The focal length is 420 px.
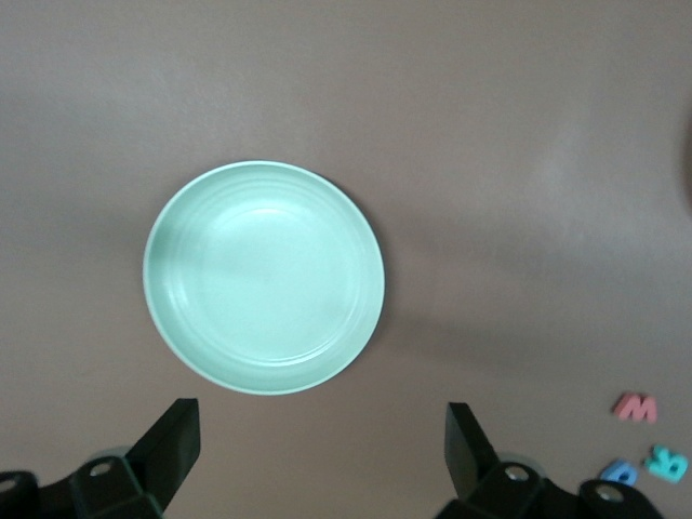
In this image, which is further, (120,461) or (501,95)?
(501,95)

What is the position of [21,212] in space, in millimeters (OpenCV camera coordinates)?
(-287, -45, 363)

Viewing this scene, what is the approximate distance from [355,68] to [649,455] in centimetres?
46.0

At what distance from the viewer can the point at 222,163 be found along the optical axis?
35.4 cm

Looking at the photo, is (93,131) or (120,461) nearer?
(120,461)

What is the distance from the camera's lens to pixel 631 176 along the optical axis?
1.168ft

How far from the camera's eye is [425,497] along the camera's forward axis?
0.421 m

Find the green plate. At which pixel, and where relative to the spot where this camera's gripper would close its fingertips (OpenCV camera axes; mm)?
(263, 277), offset (-65, -51, 205)

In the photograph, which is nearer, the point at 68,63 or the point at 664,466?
the point at 68,63

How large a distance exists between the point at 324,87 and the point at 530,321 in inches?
10.79

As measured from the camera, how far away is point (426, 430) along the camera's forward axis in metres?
0.405

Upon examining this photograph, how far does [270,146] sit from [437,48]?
0.515 ft

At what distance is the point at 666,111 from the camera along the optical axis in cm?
34.6

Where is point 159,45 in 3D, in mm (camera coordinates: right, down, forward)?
(-153, -176, 335)

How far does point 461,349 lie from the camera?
38.8cm

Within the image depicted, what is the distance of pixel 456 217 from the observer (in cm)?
36.3

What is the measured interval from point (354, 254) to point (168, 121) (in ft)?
0.627

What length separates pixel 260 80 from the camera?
34.1 cm
